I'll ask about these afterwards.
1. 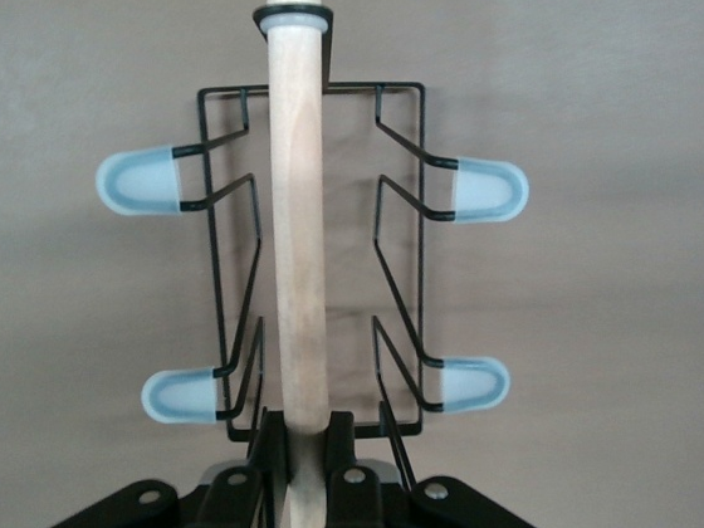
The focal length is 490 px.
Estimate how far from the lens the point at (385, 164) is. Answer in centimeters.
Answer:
The camera is 30.1 cm from the point at (385, 164).
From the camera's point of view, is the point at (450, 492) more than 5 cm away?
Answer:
yes
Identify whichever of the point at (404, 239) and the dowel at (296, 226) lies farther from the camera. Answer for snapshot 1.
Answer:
The point at (404, 239).
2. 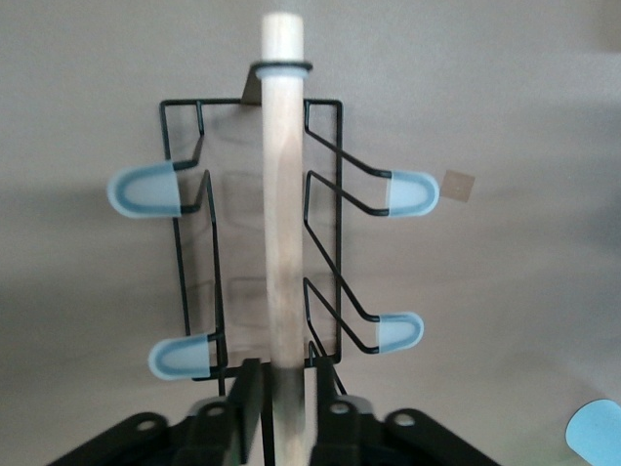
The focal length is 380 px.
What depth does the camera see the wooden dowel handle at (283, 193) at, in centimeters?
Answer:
About 13.1 cm.
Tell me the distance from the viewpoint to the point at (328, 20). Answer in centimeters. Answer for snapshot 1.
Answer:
Somewhere near 12.8 cm.
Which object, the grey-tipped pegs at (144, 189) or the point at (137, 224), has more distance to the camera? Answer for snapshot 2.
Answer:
Looks like the point at (137, 224).
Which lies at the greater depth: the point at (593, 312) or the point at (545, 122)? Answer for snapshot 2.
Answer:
My answer is the point at (593, 312).
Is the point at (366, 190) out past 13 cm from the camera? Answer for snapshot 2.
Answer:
yes
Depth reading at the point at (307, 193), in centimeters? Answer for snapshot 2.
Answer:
The depth is 30.7 cm.
